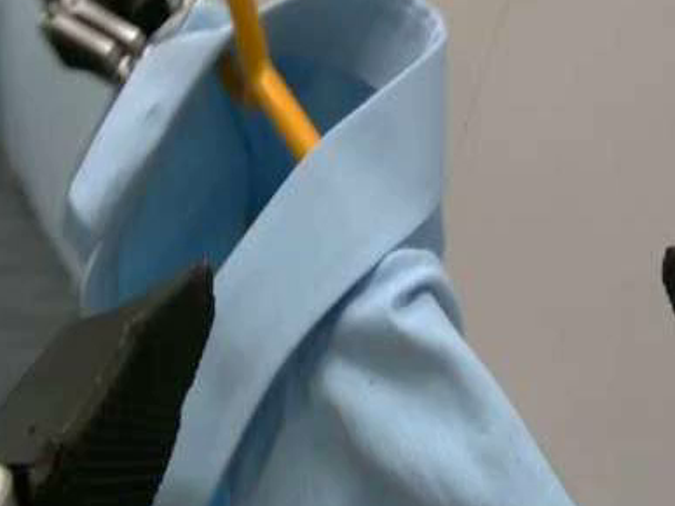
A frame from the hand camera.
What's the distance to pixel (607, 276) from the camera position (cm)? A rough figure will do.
around 65 centimeters
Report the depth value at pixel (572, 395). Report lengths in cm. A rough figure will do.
around 70 centimeters
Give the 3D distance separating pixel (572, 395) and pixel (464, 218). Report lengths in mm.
around 232 millimeters
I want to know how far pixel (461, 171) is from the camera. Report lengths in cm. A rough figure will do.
around 78 centimeters
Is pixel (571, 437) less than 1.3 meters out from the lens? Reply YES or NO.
YES
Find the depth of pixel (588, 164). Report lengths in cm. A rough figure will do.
around 66 centimeters
